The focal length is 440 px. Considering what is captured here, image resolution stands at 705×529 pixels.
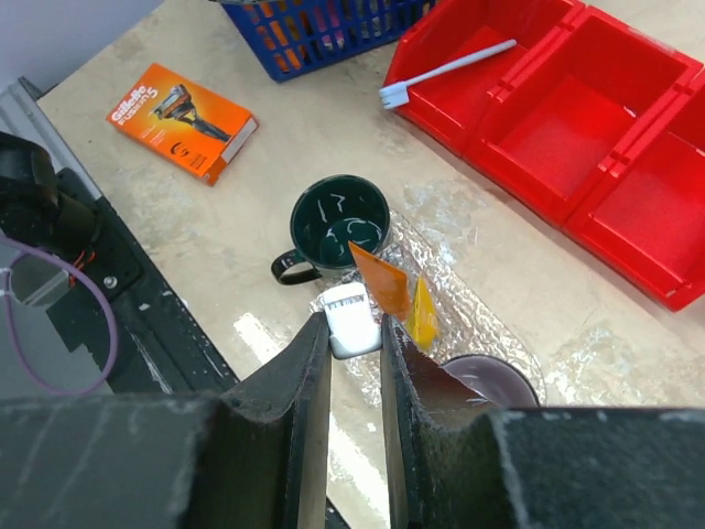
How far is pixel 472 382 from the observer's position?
0.086 meters

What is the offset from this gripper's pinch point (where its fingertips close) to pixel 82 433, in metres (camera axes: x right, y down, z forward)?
(-0.020, -0.005, -0.116)

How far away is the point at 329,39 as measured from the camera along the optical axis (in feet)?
1.650

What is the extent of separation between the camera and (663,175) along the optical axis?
16.95 inches

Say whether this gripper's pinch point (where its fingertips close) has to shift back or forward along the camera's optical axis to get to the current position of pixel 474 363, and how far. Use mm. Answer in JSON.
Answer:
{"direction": "forward", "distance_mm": 173}

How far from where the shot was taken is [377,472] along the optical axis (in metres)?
0.393

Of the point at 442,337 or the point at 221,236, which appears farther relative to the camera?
the point at 221,236

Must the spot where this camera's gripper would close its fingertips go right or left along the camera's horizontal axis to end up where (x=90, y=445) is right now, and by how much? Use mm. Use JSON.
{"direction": "left", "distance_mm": 19}

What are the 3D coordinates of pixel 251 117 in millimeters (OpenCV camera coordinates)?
(-130, -182, 513)

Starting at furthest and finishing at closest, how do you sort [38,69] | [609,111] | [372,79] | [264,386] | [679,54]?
[38,69] > [372,79] > [609,111] > [679,54] > [264,386]

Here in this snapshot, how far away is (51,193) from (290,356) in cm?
43.7

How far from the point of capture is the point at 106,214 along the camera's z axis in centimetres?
52.4

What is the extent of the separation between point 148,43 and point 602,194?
62.0 cm

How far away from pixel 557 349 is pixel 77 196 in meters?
0.577

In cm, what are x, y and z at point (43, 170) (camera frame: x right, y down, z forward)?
(-31.0, -9.8, 41.7)

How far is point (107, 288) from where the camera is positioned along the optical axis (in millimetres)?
484

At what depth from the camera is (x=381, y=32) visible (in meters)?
0.515

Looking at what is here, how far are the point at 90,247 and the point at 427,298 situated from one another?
0.414 meters

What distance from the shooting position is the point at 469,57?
0.477 metres

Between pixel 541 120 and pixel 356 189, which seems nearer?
pixel 356 189

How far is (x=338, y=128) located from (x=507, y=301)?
0.276 m

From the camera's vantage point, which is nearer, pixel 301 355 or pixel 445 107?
pixel 301 355

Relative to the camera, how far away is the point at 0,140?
1.282ft

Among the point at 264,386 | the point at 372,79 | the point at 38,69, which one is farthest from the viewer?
the point at 38,69

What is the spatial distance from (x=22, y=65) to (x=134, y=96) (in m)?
0.209

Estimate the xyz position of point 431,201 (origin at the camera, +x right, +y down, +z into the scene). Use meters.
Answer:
(0.075, -0.075, 0.466)

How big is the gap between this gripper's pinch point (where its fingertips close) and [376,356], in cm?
28.2
